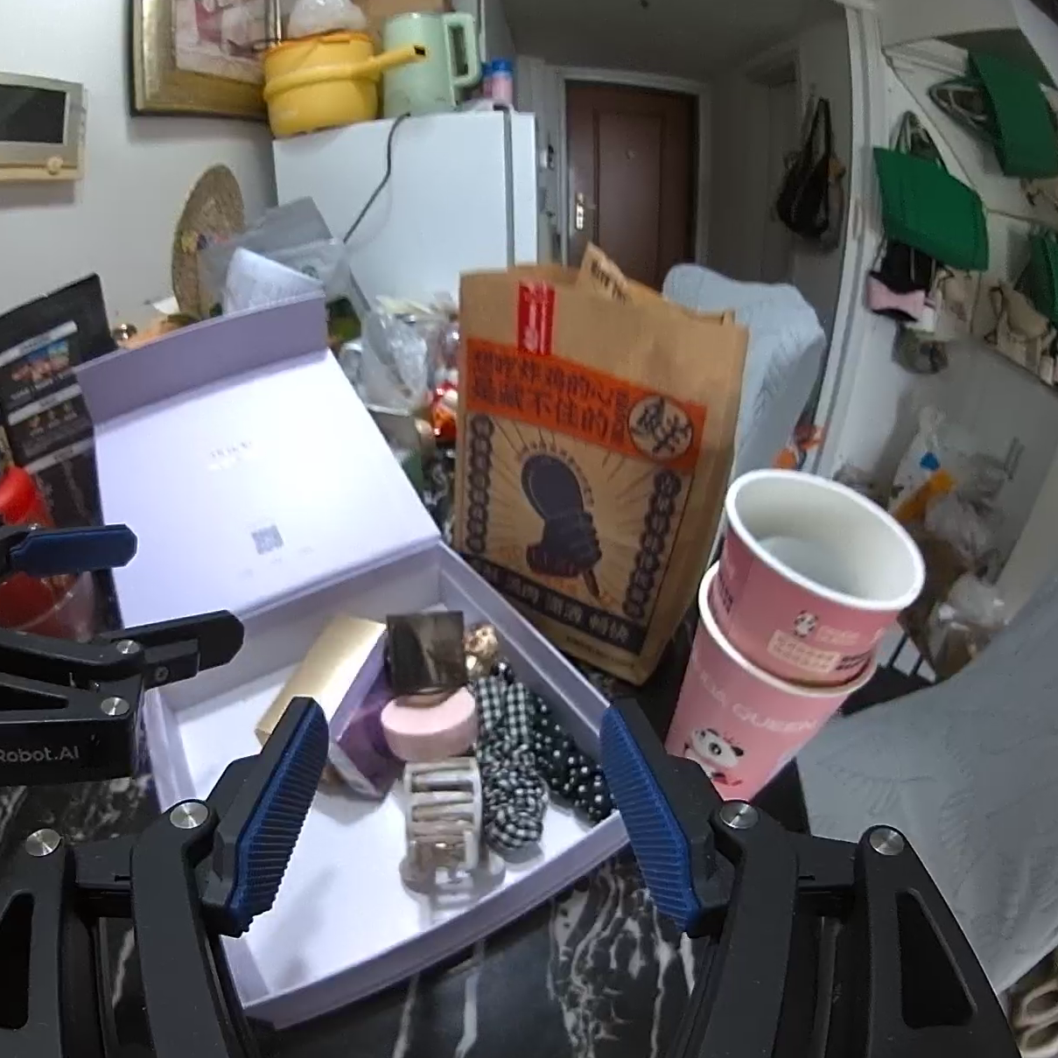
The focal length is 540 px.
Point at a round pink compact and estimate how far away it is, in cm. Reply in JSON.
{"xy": [419, 733], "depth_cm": 26.0}
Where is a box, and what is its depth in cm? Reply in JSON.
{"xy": [234, 430], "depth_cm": 38.4}
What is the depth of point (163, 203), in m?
0.633
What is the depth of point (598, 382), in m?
0.251
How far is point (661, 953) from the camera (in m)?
0.200
